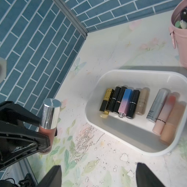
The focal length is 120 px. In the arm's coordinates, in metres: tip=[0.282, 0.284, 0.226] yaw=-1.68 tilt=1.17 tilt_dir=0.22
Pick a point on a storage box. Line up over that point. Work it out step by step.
Storage box: pixel (142, 72)
Where the gripper would land: (164, 182)
Error right in the picture ≈ 0.024 m, after correcting for the viewing angle (in raw pixels, the point is left of the landing spot)
Error up in the picture ≈ 0.211 m
Picture right, in the arm's axes = (cos(yaw), sin(yaw)) = (cos(-1.68), sin(-1.68)) = (-0.109, -0.994)
Picture up, in the arm's axes = (-sin(yaw), cos(yaw)) = (0.994, -0.109)
Move = error right * picture right + error up * picture up = 0.024 * (-0.109, -0.994) + 0.211 * (0.994, -0.109) = (0.207, -0.047) m
New position = tip + move = (0.282, 0.284) + (0.207, -0.047) = (0.489, 0.237) m
Length of the move = sqrt(0.207^2 + (-0.047)^2) = 0.212 m
Lined up to begin with (within 0.02 m)? 0.212 >= 0.02, so no
